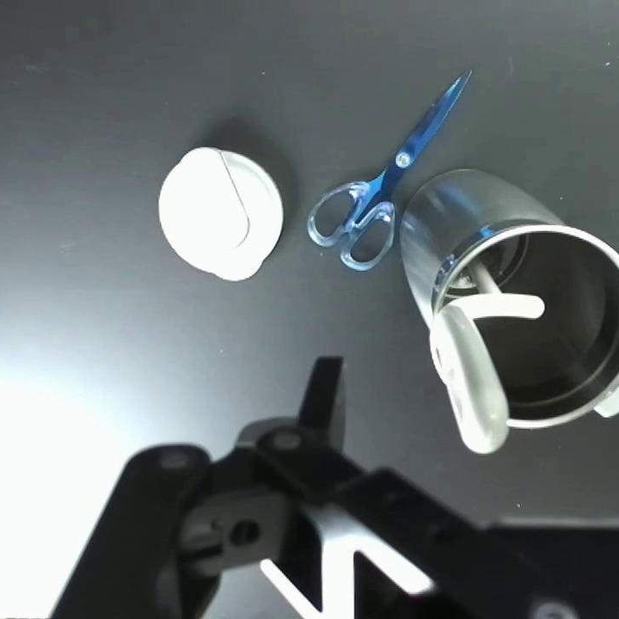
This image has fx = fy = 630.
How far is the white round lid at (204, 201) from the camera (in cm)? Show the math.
True span ≈ 8.9 cm
Opposite edges: (166, 176), (274, 247)
Apparent span = √((274 − 166)² + (247 − 176)²) = 129 px
Depth = focal length × true span ÷ apparent span = 630 × 8.9 ÷ 129 = 43.5 cm
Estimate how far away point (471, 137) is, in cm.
45.4
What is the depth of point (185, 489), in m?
0.100
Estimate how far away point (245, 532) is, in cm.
11.4
